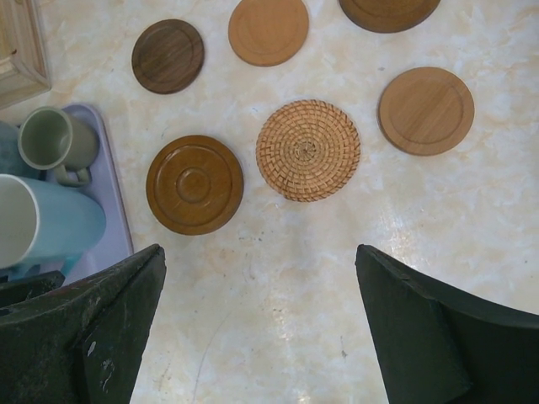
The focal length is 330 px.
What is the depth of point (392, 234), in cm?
32.7
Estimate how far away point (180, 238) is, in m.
0.365
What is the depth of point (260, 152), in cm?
35.4
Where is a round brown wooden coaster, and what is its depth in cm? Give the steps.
Pixel: (167, 59)
Endpoints: (141, 83), (195, 29)
Size in the image = √((195 - 141)² + (83 - 29)²) = 76 px
Actual size ≈ 8.8 cm
Depth = focal length × actual size / size in the image = 330 × 8.8 / 76 = 38.2 cm
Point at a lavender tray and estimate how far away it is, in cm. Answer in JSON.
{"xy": [114, 247], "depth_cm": 37.4}
